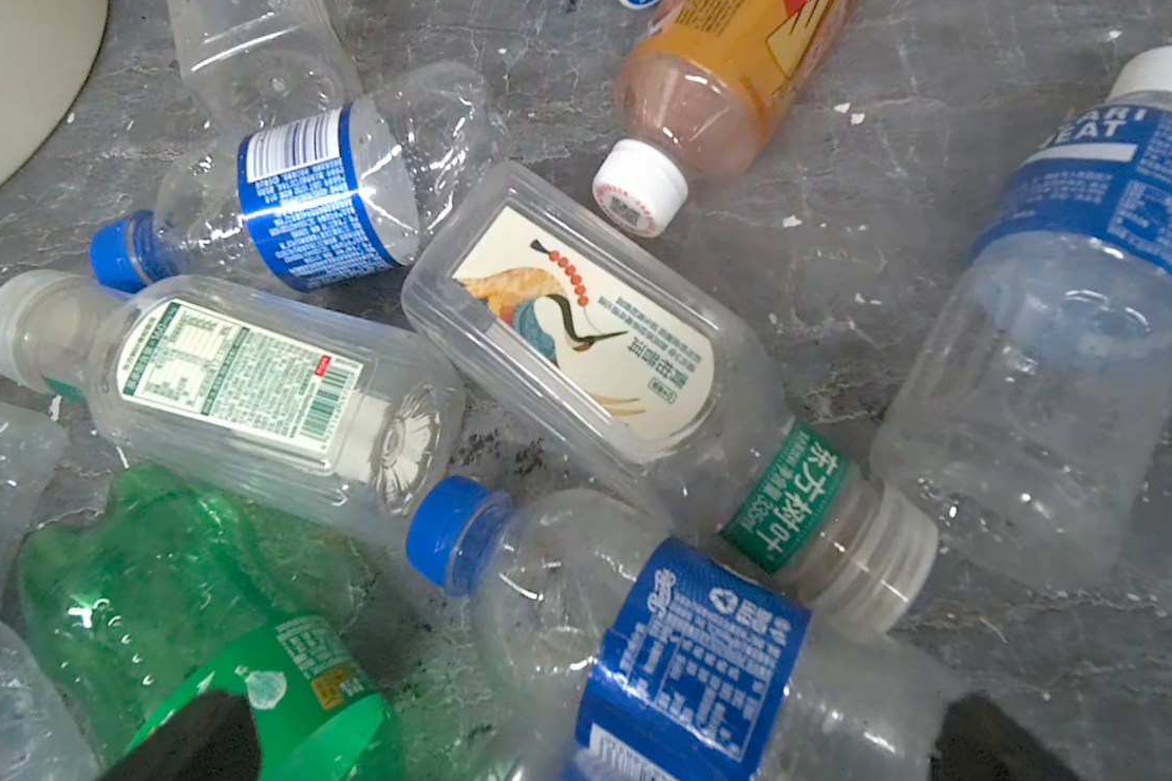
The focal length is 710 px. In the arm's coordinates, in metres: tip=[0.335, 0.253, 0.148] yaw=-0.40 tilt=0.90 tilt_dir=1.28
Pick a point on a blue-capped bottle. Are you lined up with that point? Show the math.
Blue-capped bottle: pixel (688, 674)
Where the gripper would land if it went straight down: (629, 698)
Offset right in the image ≈ 0.014 m
Offset up in the image ≈ 0.005 m
Image right, in the arm's axes = (cos(yaw), sin(yaw)) = (cos(-0.40), sin(-0.40)) = (0.921, -0.389)
Image up, in the arm's axes = (-sin(yaw), cos(yaw)) = (0.389, 0.921)
Move = offset right × image right + offset up × image up = 0.014 × (0.921, -0.389) + 0.005 × (0.389, 0.921) = (0.015, -0.001) m
Goal = tip + move = (0.335, 0.253) + (0.015, -0.001) = (0.350, 0.252) m
Distance to move = √(0.015² + (-0.001)²) = 0.015 m
Lined up (within 0.02 m)? 0.015 < 0.02, so yes
